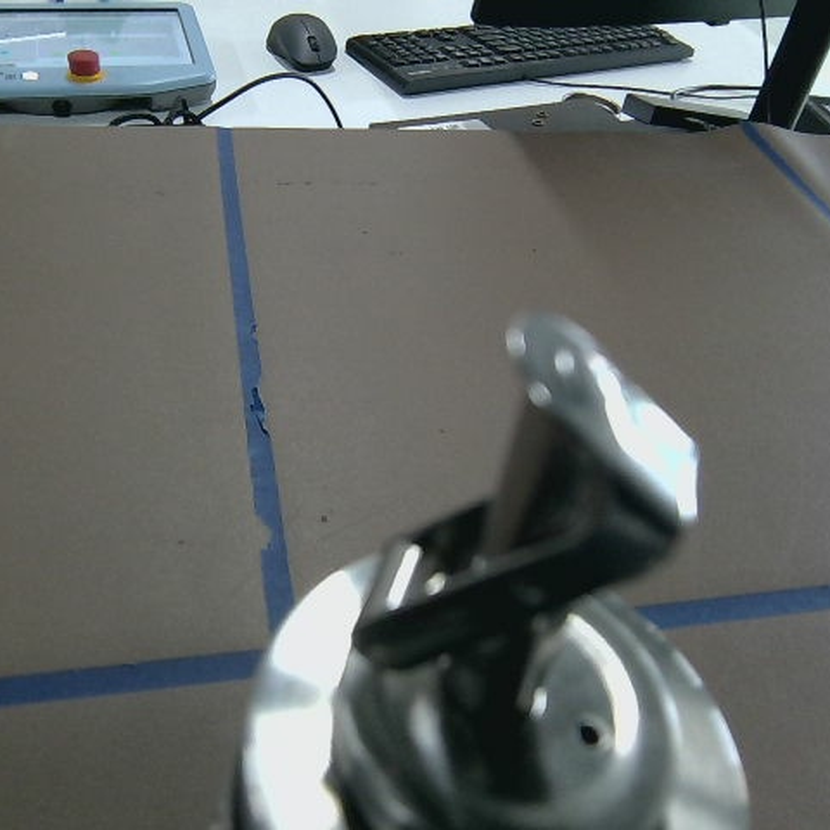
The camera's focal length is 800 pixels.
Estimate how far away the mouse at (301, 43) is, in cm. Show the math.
Physical span ~ 7.8 cm
Edge pixels: (267, 43), (334, 43)
Span in the image = 334 - 267 = 67 px
Depth = focal length * physical span / span in the image = 800 * 7.8 / 67 = 93.1 cm
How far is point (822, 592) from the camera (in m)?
0.310
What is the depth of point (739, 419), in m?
0.379
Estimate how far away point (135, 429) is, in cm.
33.7
